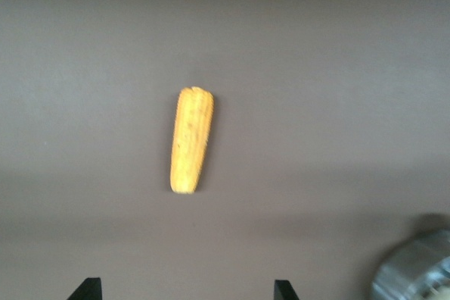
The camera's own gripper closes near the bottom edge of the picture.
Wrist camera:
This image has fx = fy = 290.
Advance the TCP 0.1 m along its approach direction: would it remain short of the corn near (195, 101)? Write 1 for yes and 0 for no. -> 1
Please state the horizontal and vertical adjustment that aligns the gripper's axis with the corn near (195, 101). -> 0.007 m to the left, 0.140 m up
